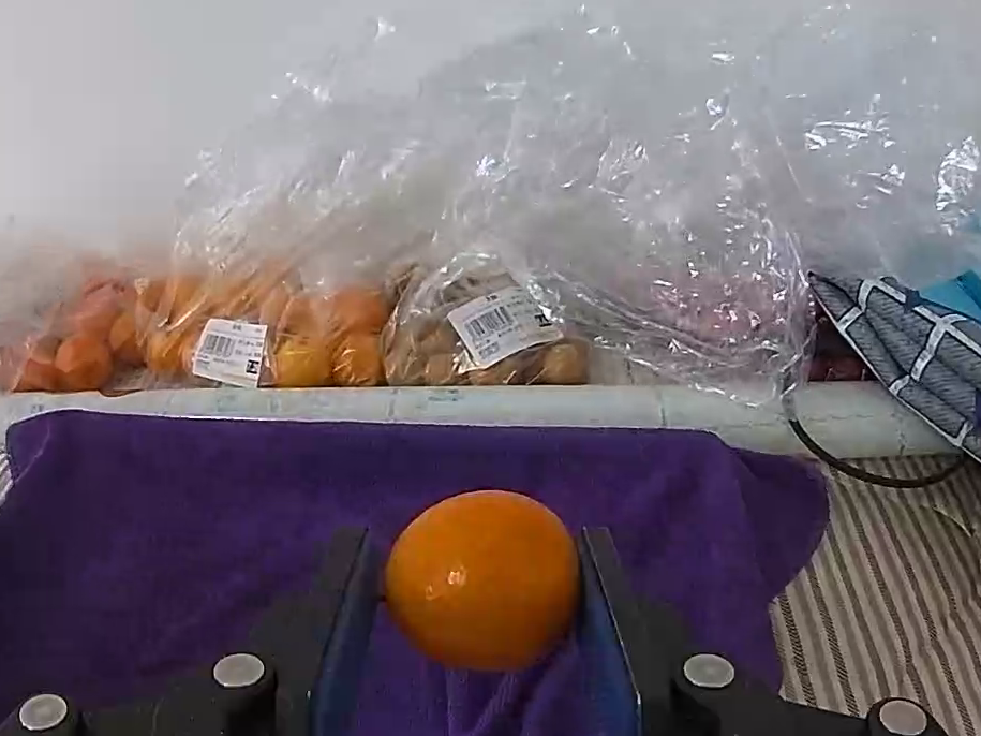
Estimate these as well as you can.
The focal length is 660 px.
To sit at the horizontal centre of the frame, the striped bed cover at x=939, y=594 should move left.
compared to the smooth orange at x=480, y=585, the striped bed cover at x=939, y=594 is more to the right in this shot.
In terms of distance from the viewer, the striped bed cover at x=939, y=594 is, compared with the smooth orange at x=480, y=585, farther.
